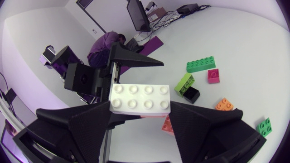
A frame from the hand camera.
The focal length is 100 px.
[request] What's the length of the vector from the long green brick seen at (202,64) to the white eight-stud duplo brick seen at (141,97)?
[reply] Approximately 24.1cm.
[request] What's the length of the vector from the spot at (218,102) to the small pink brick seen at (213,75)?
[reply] Approximately 7.5cm.
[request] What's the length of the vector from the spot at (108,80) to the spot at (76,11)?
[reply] Approximately 297.8cm.
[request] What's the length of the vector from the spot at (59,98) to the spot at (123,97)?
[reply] Approximately 132.0cm.
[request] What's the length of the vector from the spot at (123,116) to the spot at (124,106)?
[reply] Approximately 3.9cm.
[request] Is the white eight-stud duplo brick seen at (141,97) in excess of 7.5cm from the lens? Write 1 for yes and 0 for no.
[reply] 1
